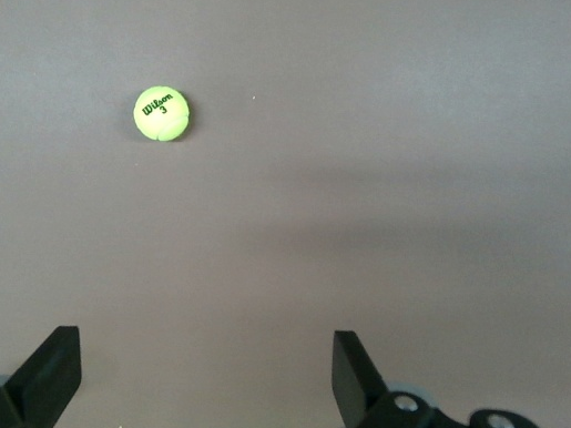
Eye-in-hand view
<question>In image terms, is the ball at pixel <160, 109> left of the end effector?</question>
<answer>yes</answer>
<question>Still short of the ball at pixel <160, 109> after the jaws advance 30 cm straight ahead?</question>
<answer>yes</answer>
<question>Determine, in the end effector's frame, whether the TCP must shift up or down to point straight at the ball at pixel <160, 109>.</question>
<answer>up</answer>
